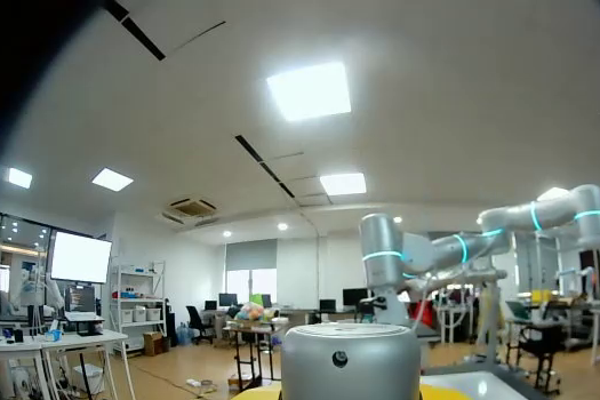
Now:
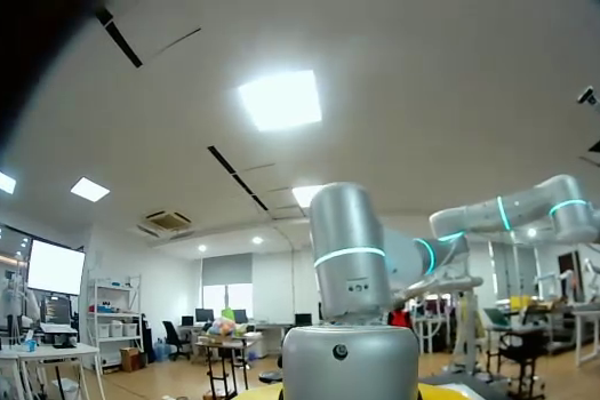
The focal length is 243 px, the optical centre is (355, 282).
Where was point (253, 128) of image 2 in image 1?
[281, 118]
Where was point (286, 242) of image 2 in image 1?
[311, 229]
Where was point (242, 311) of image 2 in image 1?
[267, 296]
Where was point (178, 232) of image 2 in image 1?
[203, 219]
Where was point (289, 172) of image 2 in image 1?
[317, 161]
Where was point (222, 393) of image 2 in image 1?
[248, 377]
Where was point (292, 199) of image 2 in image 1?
[319, 187]
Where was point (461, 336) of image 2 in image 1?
[483, 327]
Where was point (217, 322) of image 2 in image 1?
[246, 308]
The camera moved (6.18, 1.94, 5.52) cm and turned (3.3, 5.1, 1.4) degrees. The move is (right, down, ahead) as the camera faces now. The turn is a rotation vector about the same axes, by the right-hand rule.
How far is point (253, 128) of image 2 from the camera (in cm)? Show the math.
Match in image 1: (281, 118)
Lens distortion: too large to triangulate
Depth: about 174.0 cm
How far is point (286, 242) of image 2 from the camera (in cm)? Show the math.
Match in image 1: (311, 229)
Lens distortion: small
Corrected for the turn = (311, 229) rotated by (-3.3, -5.1, -1.4) degrees = (288, 244)
Shift in x = 288 - 286 = 2 px, too small to triangulate
Depth: about 492.5 cm
